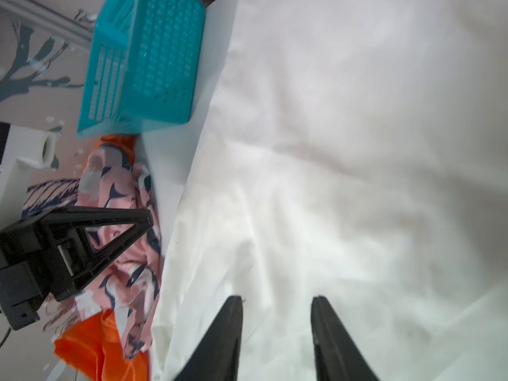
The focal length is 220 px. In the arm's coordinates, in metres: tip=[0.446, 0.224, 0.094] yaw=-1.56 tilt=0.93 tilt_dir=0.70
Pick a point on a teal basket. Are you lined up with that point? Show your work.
Teal basket: pixel (145, 59)
Spot straight below the gripper: (355, 275)
Gap right in the image ≈ -0.237 m
Gap up in the image ≈ 0.237 m
Image right, in the arm's axes = (cos(yaw), sin(yaw)) = (cos(-1.56), sin(-1.56)) = (0.011, -1.000)
Image up, in the arm's axes = (-sin(yaw), cos(yaw)) = (1.000, 0.011)
Move = gap right × image right + gap up × image up = -0.237 × (0.011, -1.000) + 0.237 × (1.000, 0.011) = (0.234, 0.240) m
New position = tip + move = (0.446, 0.224) + (0.234, 0.240) = (0.680, 0.464) m
Length of the move = √(0.234² + 0.240²) = 0.335 m
Lined up (within 0.02 m)? 0.335 ≥ 0.02, so no
